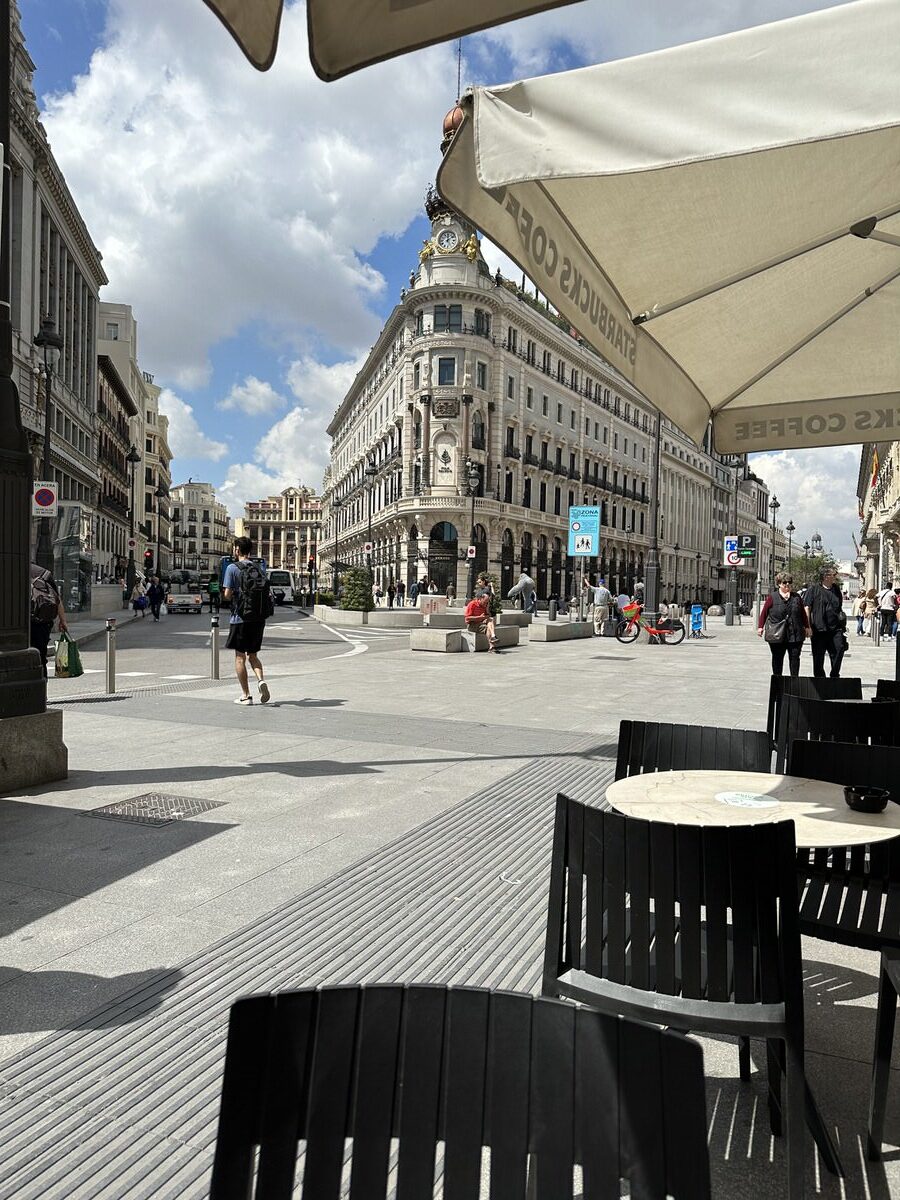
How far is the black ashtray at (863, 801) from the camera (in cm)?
284.6
